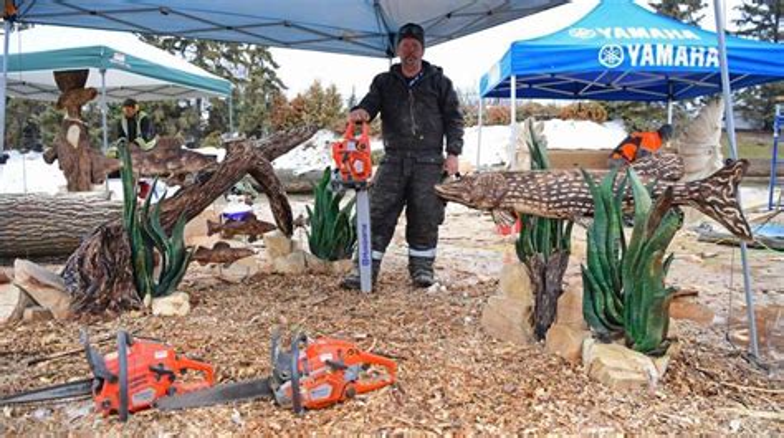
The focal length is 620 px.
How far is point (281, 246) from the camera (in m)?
4.543
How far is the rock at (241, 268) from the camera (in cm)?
438.9
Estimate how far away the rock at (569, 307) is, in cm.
268.4
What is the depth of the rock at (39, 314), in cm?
326.2
